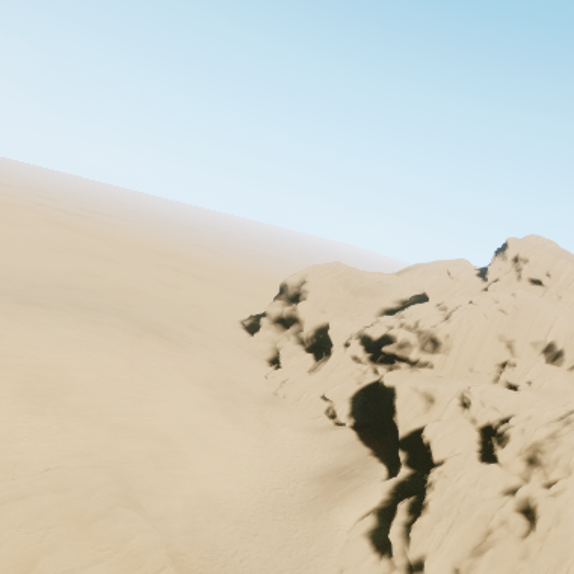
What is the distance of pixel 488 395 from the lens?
127 ft

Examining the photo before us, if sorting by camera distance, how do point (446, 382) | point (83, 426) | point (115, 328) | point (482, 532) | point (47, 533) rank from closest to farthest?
1. point (47, 533)
2. point (482, 532)
3. point (83, 426)
4. point (446, 382)
5. point (115, 328)

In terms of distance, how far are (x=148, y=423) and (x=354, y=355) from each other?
1146 inches

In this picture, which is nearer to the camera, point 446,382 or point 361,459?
point 361,459

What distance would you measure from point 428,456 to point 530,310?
70.8 feet

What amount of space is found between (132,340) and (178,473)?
69.1 ft

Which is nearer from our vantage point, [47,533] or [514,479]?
[47,533]

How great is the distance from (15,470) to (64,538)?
28.8 ft

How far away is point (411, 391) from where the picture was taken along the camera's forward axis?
43.8 metres

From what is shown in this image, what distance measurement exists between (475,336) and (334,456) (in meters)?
19.3

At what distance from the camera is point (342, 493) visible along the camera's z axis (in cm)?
3457

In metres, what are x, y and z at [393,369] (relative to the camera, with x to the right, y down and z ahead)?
(12.09, 9.53, 52.78)

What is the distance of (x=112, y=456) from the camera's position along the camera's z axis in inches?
1213

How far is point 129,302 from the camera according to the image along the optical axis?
81746 mm

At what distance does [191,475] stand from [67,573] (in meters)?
14.5

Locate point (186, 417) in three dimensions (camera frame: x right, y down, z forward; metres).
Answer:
(-8.12, 10.96, 39.44)

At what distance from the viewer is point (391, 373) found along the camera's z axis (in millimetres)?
49975

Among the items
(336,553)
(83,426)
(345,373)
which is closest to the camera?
(336,553)

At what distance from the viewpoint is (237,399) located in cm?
4844

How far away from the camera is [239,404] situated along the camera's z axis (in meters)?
47.4

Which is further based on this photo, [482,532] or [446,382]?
[446,382]

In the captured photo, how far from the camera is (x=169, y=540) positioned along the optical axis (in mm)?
26825

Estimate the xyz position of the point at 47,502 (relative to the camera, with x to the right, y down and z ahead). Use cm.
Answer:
(-1019, 936, 2068)
